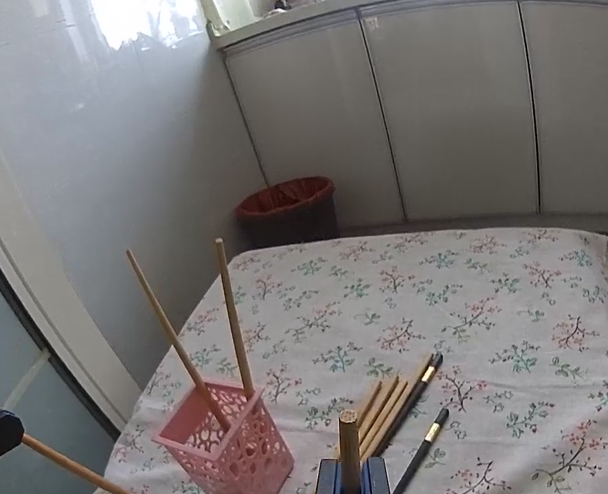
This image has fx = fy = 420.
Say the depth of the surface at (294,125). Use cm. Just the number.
120.2
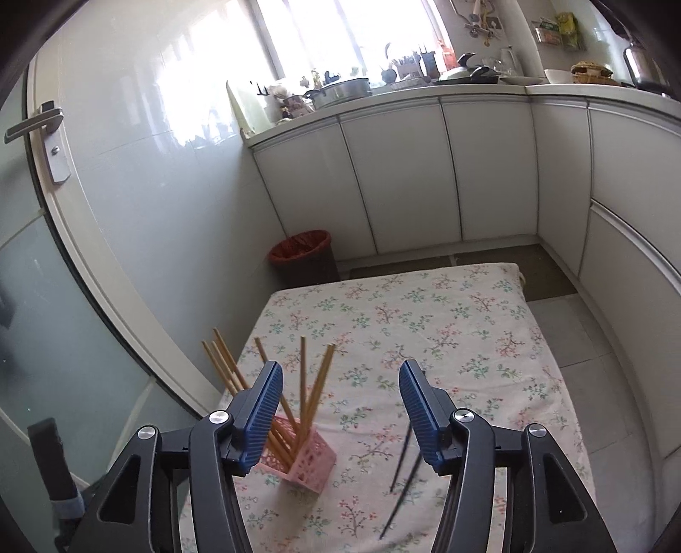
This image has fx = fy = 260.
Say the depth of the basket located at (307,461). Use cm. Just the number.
26.2
